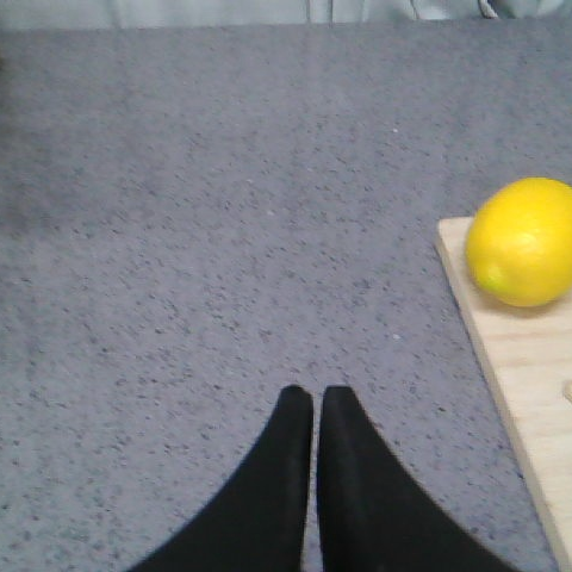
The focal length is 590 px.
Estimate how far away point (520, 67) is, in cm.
58.1
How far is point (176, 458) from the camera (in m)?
0.304
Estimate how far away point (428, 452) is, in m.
0.307
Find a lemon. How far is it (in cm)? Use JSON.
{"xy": [529, 241], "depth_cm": 31.1}
